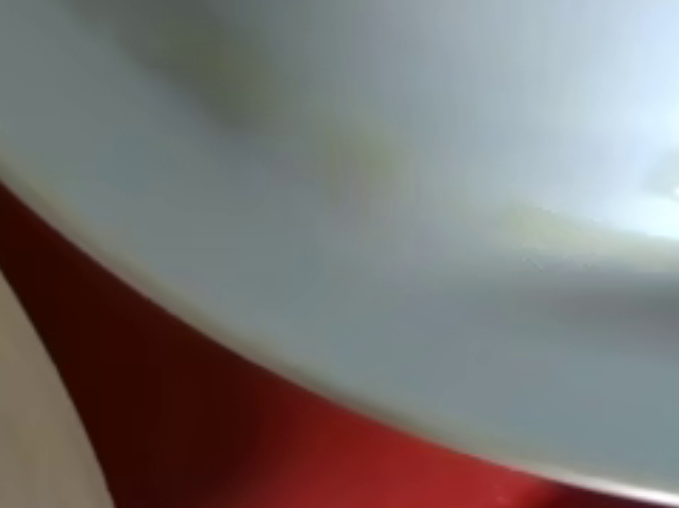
Input: Compute the depth of the blue plate @ (518, 103) in camera coordinates. Tell me briefly.
Output: 9.0 centimetres.
Input: What's the distance to the point at (436, 228) from the camera position? Tell me briefly.
Output: Somewhere near 8.7 centimetres.
Input: Depth estimate for the point at (373, 483), please. Tell me briefly.
Output: Somewhere near 9.6 centimetres.
Input: The point at (339, 18) — depth? Tell me briefly.
Output: About 8.5 centimetres from the camera.
Input: What's the depth of the point at (223, 435) in this frame? Answer in a sentence.
Output: That's 9.4 centimetres.
Input: Estimate the camera's range to the point at (657, 373). Tell me briefly.
Output: 8.8 centimetres, roughly.
